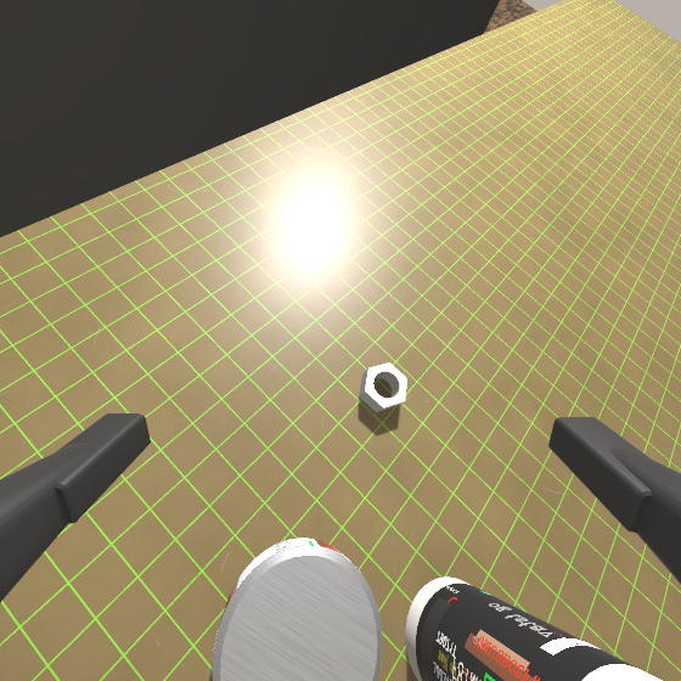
Prompt: Is point (529, 165) at a shallower depth than the nut seen at (390, 378)? True or false?
Response: false

Prompt: Please report the distance between the lens and the can seen at (299, 619).
Response: approximately 16.2 centimetres

Prompt: Which is farther out, point (604, 72) or point (524, 165)?
Response: point (604, 72)

